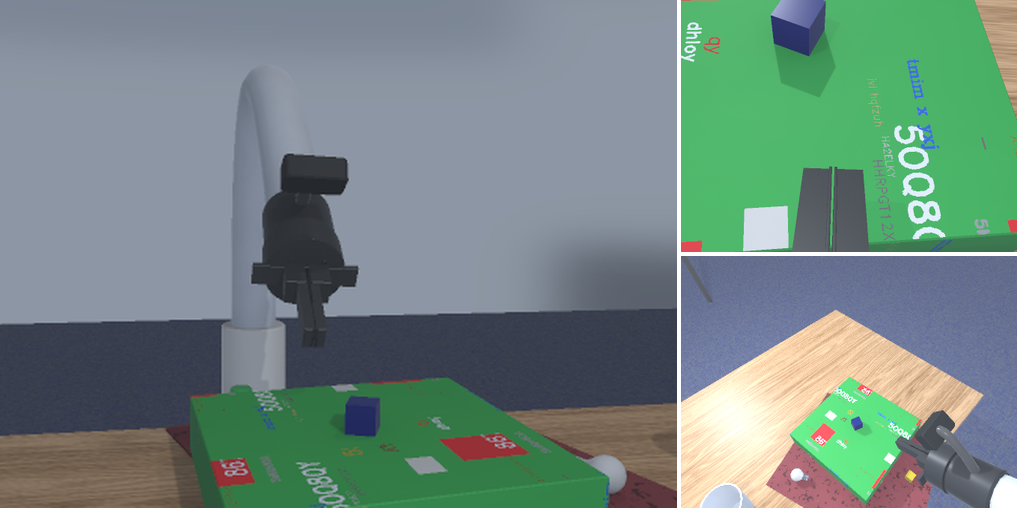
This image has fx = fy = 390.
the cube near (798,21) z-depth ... 7.8 inches
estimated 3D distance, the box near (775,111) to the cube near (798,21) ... 1.9 inches
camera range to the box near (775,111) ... 7.7 inches
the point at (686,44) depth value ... 8.3 inches
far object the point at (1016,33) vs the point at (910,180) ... The point at (1016,33)
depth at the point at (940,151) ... 7.6 inches
